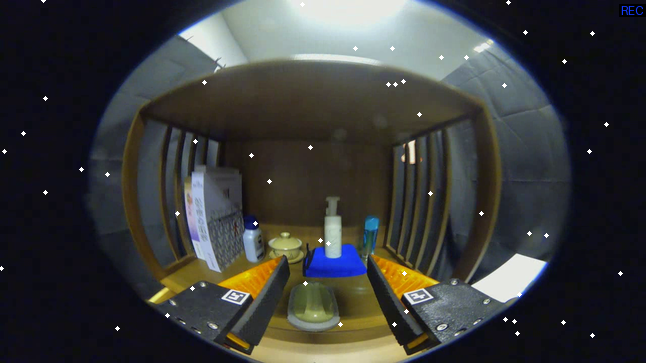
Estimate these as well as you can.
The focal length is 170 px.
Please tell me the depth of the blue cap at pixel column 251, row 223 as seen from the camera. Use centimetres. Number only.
33.8
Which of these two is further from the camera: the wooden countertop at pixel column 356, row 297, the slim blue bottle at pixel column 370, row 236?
slim blue bottle
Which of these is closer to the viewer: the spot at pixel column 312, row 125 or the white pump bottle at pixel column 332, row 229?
spot at pixel column 312, row 125
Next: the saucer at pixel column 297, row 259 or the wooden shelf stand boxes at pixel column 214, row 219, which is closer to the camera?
wooden shelf stand boxes
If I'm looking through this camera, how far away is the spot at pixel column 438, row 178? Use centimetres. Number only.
26.5
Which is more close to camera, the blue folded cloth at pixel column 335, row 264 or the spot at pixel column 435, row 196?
spot at pixel column 435, row 196
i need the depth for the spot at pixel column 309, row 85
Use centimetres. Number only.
17.3
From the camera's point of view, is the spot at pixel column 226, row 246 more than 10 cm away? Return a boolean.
True
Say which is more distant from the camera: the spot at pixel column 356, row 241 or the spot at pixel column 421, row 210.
spot at pixel column 356, row 241
